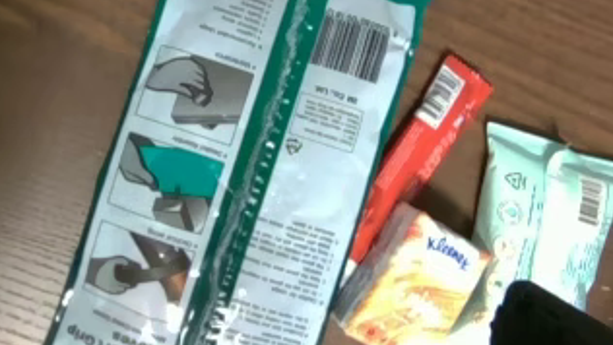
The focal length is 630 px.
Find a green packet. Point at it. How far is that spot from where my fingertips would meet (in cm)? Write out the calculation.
Where the fingertips would meet: at (216, 314), depth ≈ 9.5 cm
Green packet: at (284, 35), depth ≈ 32.6 cm
Ahead = object depth - fingertip depth = 32.6 - 9.5 = 23.1 cm
Right of the fingertips ≈ 3.3 cm
Down from the fingertips ≈ -6.2 cm
Distance = √(ahead² + right² + down²) = √(23.1² + 3.3² + (-6.2)²) = 24.1 cm
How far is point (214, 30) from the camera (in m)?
0.324
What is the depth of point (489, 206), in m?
0.333
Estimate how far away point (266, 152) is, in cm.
32.2
